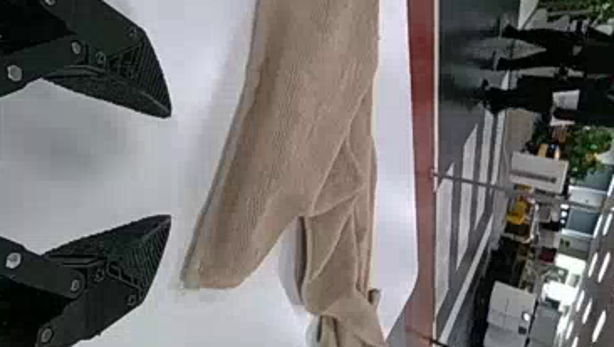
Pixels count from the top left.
What distance is there between the towel at [296, 118] and the spot at pixel [111, 113]? Report lengths in centimeters. Just the number.
13
Please tell me the depth of the towel at [296, 118] as seen from the camera. Report lengths in centimeters. Just the number.
29
Tell me: the spot at pixel [492, 66] or the spot at pixel [299, 114], which is nearer the camera?
spot at pixel [299, 114]
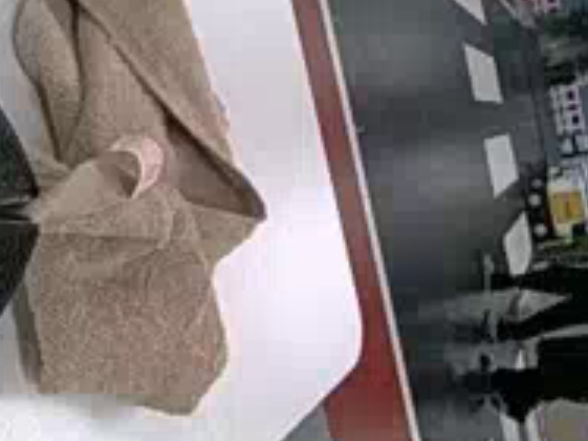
What distance is there between the towel at [130, 307] and the spot at pixel [532, 203]? Report lengths in centimeters. Just the number.
898
Please tell me the depth of the towel at [130, 307] as seen from the camera. Report lengths in centimeters. Just the number.
29
Tell me: the spot at pixel [382, 281] or the spot at pixel [275, 86], which is nearer the camera?
spot at pixel [275, 86]
